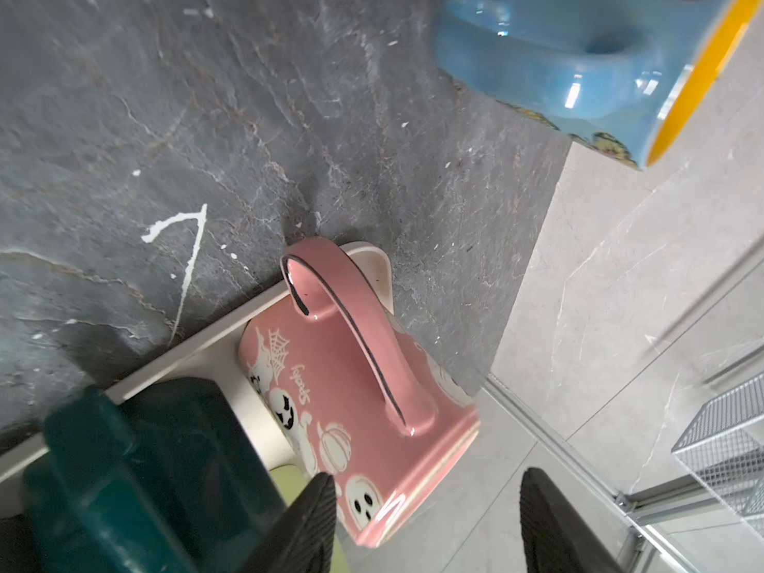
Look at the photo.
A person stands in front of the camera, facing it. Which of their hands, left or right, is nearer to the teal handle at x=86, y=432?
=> Right
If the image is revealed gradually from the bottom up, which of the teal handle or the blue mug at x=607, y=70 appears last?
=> The blue mug
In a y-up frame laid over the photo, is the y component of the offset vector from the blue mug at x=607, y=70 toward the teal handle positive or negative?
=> Negative
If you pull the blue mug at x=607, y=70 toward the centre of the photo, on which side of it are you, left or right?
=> Left
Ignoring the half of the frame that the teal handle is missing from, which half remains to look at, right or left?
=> Left
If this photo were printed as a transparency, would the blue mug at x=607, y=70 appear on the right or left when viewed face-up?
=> Right
